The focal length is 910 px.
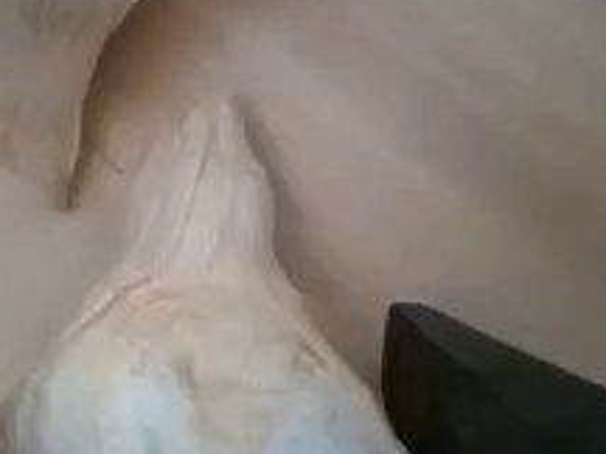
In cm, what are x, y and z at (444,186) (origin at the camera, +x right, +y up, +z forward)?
(1.4, 0.5, 10.5)

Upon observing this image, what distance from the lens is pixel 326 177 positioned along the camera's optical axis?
108mm

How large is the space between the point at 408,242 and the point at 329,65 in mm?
22

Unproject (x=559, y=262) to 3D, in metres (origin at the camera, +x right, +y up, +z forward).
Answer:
(0.025, -0.003, 0.102)

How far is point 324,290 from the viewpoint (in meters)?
0.109

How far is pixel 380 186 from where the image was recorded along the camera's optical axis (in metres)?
0.106

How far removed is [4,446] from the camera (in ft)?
0.281

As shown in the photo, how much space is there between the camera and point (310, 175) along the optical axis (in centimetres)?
10.8

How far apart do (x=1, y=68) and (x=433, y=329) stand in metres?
0.056

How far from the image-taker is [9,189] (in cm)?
11.8

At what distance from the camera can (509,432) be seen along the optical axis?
0.087m

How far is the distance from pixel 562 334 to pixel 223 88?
0.045 m

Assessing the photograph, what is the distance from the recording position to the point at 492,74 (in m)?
0.103

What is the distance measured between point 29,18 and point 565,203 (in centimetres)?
6.0

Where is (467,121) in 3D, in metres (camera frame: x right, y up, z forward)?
(0.017, 0.011, 0.104)

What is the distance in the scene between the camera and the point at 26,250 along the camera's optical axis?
0.118 m

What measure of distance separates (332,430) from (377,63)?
1.68 inches

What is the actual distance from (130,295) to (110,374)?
0.038 feet
